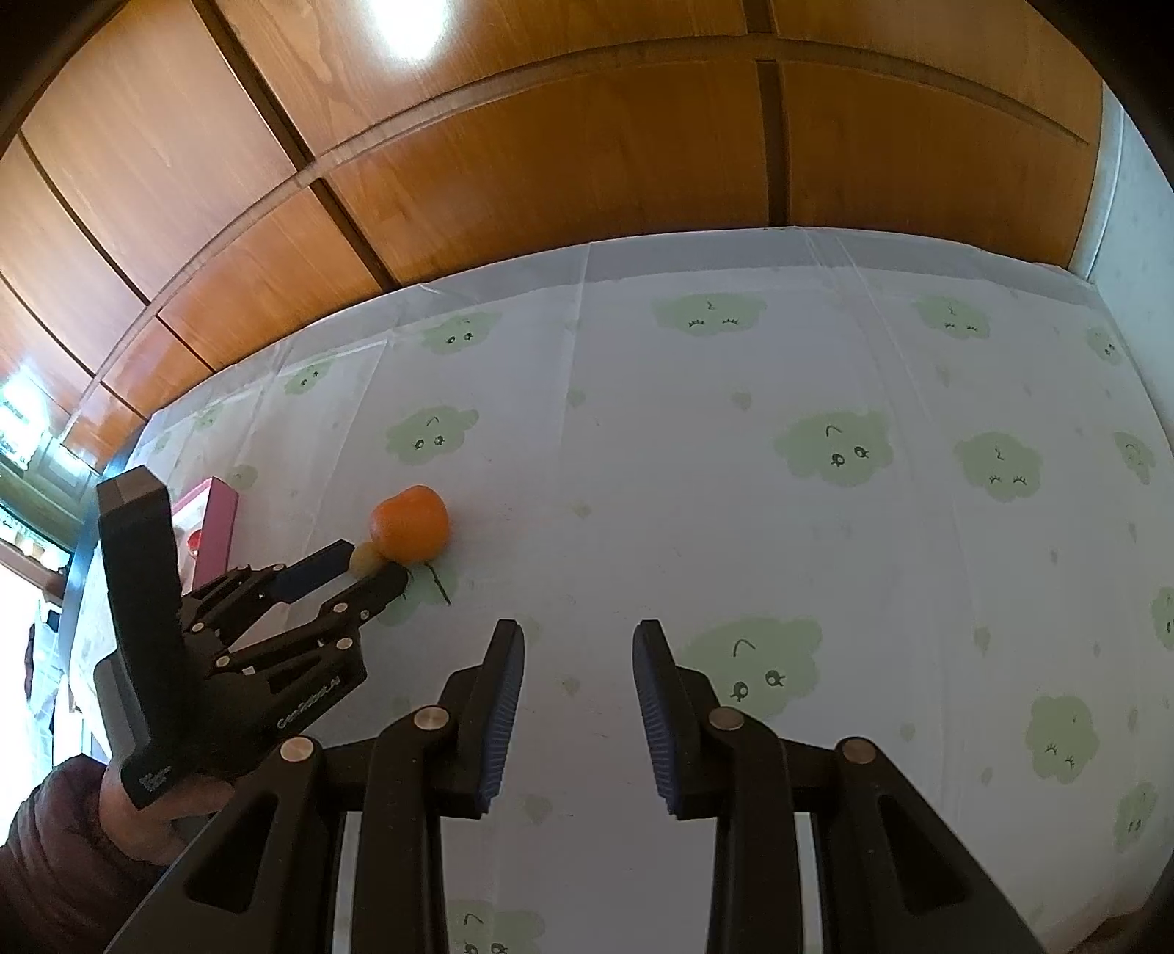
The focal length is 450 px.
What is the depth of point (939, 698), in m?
0.132
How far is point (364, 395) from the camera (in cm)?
30.6
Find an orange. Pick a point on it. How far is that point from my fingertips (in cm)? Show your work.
Where the fingertips would meet: pixel (582, 637), depth ~ 12.9 cm
Orange: pixel (409, 525), depth ~ 20.9 cm
Forward = object depth - fingertip depth = 20.9 - 12.9 = 8.0 cm
Right of the fingertips ~ -8.3 cm
Down from the fingertips ~ -3.1 cm
Distance = sqrt(forward**2 + right**2 + down**2) = sqrt(8.0**2 + (-8.3)**2 + (-3.1)**2) = 11.9 cm
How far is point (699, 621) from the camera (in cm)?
17.9
